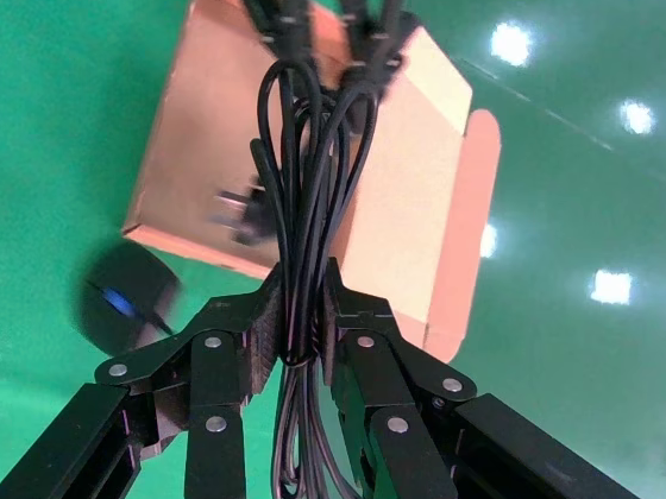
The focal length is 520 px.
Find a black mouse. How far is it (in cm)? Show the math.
Position in the image: (130, 288)
Edges: (81, 291), (170, 307)
Size in pixels = √((170 - 81)² + (307 - 291)²) = 90 px
Real size ≈ 7.1 cm
Depth = focal length · real size / size in pixels = 520 · 7.1 / 90 = 41.0 cm
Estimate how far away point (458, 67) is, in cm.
59.5
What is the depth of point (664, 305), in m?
0.79
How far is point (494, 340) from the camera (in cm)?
62.0
